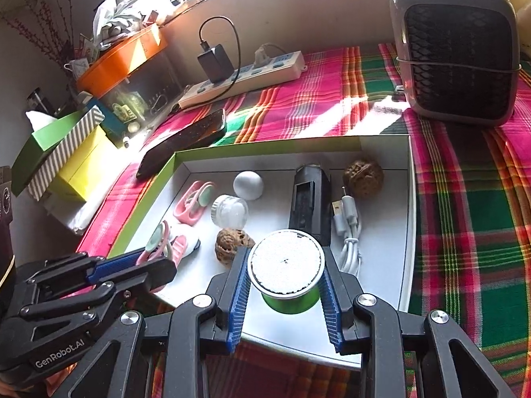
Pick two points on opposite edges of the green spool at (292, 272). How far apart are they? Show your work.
Actual size ≈ 3.2 cm
Opposite edges: (247, 265), (321, 277)
Size in pixels = √((321 - 247)² + (277 - 265)²) = 75 px
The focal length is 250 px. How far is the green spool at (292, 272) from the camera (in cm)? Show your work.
Depth = focal length · actual size / size in pixels = 250 · 3.2 / 75 = 10.7 cm
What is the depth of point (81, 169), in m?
0.385
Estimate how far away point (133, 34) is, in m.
0.394
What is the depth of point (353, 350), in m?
0.066
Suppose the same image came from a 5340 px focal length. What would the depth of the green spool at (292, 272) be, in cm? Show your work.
Depth = focal length · actual size / size in pixels = 5340 · 3.2 / 75 = 227.8 cm
